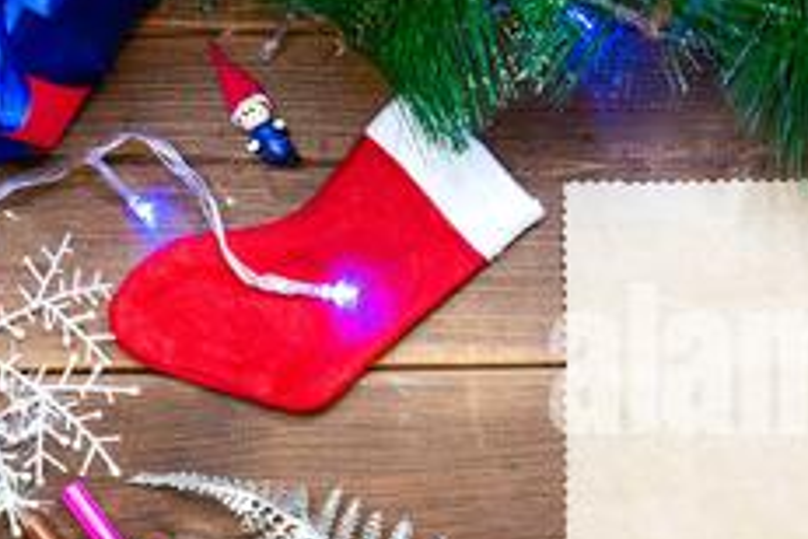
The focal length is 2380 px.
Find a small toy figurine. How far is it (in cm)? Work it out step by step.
Position in the image: (253, 113)
Opposite edges: (211, 43), (288, 166)
Size in pixels = sqrt((288 - 211)^2 + (166 - 43)^2) = 145 px
Physical size ≈ 4.4 cm
Distance = focal length * physical size / size in pixels = 2380 * 4.4 / 145 = 72.2 cm
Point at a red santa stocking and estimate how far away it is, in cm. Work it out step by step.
Position in the image: (337, 250)
Opposite edges: (145, 362), (512, 180)
Size in pixels = sqrt((512 - 145)^2 + (362 - 180)^2) = 410 px
Physical size ≈ 12.5 cm
Distance = focal length * physical size / size in pixels = 2380 * 12.5 / 410 = 72.6 cm
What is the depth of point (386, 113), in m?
0.725
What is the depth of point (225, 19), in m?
0.733
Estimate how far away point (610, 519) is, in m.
0.725
